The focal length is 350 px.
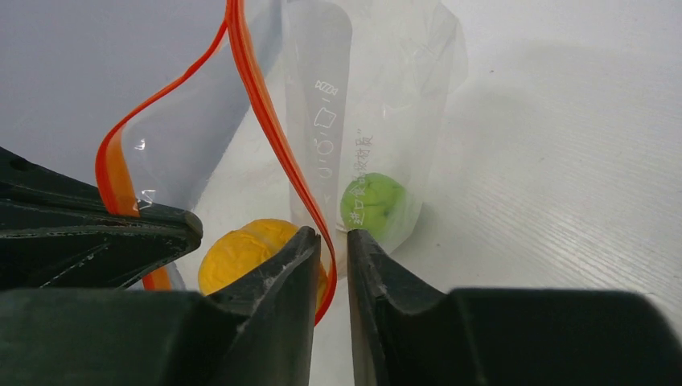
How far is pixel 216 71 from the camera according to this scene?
0.57 m

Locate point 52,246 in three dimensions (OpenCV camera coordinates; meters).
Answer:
(-0.122, 0.023, 0.146)

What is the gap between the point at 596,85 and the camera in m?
0.28

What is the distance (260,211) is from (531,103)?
14.15 inches

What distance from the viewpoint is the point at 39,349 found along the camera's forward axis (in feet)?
0.10

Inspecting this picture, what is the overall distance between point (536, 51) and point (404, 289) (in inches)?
12.75

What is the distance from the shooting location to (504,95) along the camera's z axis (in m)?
0.32

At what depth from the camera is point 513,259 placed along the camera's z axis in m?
0.28

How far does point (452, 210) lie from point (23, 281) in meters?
0.30

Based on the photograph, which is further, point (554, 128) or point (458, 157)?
point (458, 157)

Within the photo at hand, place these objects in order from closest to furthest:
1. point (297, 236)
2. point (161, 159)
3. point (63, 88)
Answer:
point (297, 236), point (63, 88), point (161, 159)

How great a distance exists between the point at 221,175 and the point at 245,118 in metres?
0.11

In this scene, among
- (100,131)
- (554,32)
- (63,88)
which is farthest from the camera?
(100,131)

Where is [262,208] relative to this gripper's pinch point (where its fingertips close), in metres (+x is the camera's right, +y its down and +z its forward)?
(-0.106, 0.006, 0.349)

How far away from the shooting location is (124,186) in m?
0.15

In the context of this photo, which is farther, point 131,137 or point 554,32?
point 131,137

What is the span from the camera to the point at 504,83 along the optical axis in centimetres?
32.5

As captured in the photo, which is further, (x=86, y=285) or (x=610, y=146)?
(x=610, y=146)

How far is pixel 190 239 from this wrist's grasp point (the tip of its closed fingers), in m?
0.07

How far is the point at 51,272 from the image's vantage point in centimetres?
15.6

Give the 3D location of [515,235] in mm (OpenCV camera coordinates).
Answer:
(146, 36, 285)

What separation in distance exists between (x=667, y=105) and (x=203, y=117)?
22.97 inches

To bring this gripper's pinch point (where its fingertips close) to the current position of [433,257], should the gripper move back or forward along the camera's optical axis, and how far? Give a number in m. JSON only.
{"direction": "forward", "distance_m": 0.174}

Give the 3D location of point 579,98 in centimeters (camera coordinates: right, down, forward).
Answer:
(19.9, -7.7, 28.3)

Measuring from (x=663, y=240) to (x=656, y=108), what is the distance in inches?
3.80

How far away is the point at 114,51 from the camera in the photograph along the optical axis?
1.563 ft

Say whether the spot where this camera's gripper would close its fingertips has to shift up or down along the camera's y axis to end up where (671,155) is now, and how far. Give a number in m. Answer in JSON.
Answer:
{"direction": "up", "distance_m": 0.043}
